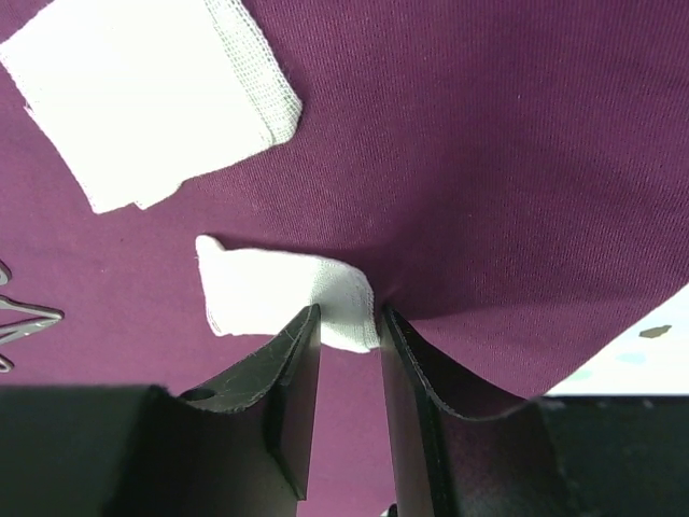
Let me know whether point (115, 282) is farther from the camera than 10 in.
no
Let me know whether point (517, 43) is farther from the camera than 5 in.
no
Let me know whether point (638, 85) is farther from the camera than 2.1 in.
yes
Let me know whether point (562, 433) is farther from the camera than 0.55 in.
yes
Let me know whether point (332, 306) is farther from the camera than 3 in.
yes
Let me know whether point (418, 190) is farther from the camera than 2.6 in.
yes
